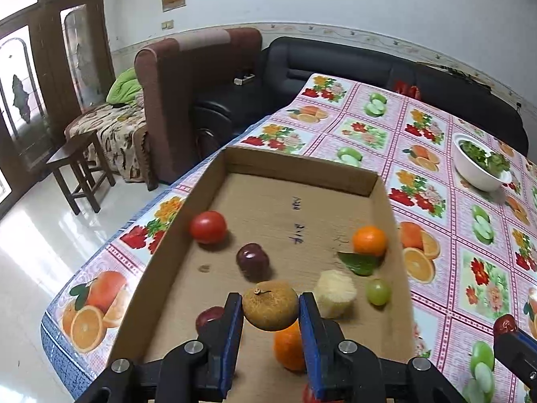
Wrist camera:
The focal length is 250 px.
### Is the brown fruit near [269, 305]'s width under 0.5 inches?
Nope.

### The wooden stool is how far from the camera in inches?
43

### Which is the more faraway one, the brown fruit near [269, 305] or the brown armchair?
brown armchair

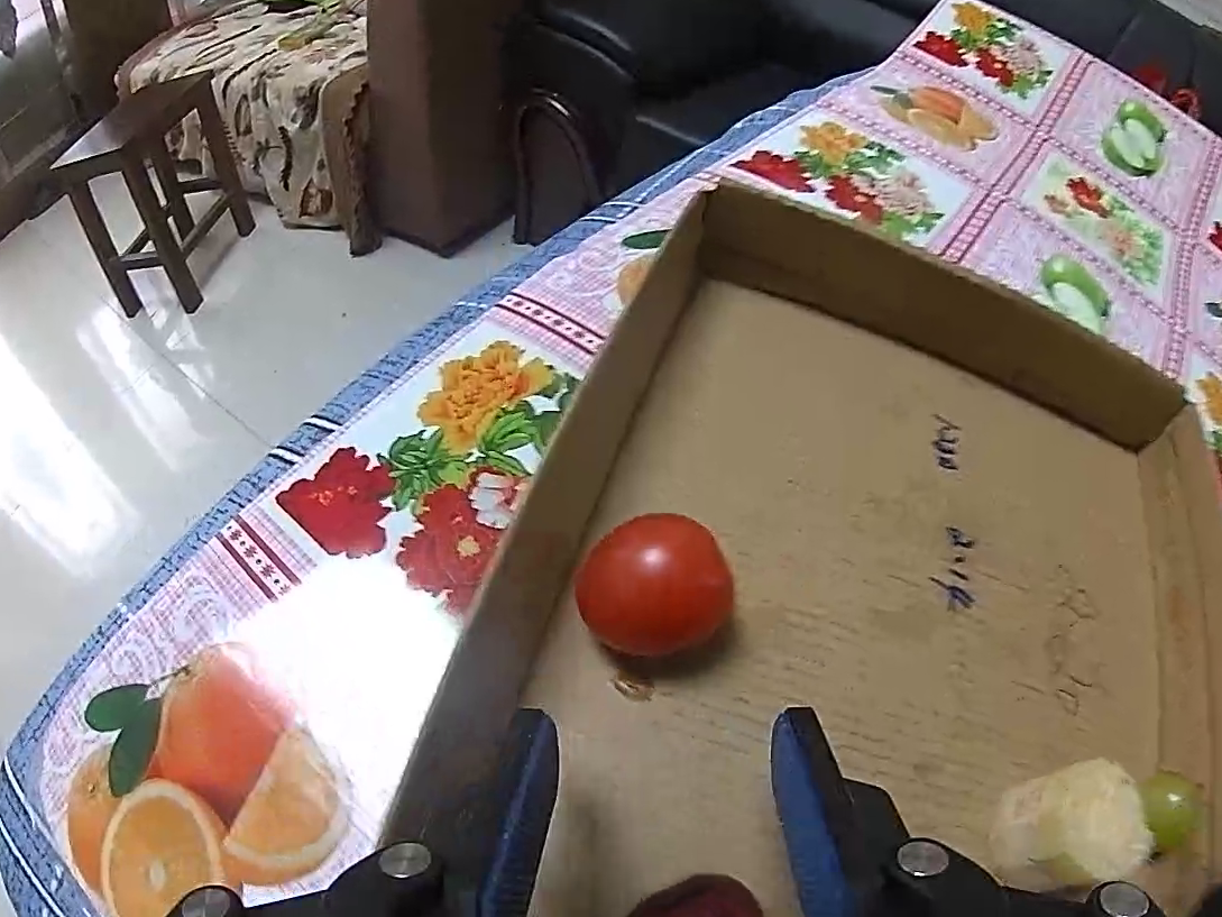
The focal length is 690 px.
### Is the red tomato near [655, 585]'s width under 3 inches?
Yep.

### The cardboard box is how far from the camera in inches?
8

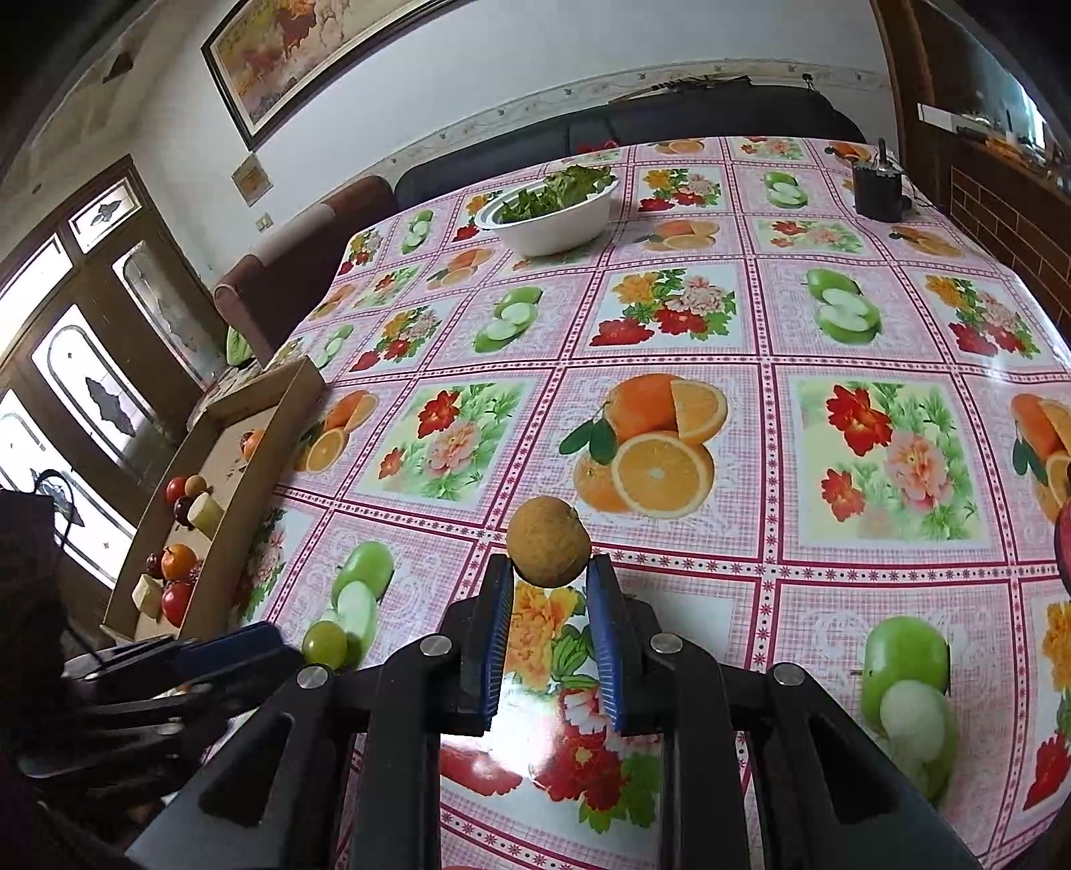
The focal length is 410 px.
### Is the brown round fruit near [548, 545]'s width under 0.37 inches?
Nope.

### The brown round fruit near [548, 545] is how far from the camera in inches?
5

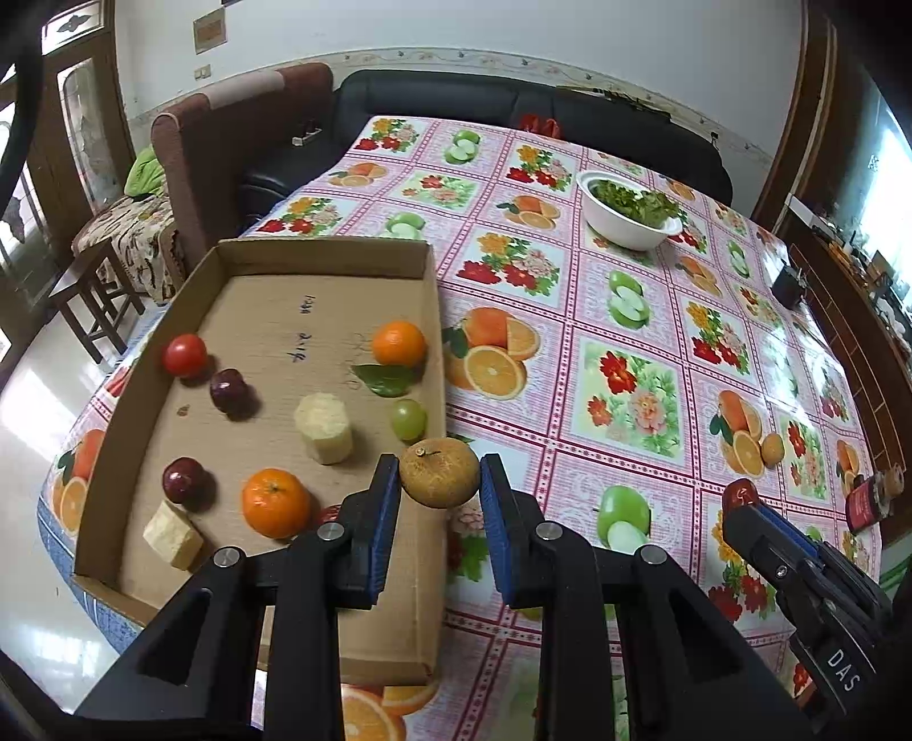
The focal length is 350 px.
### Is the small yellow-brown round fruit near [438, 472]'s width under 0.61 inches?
Nope.

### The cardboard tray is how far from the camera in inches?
11

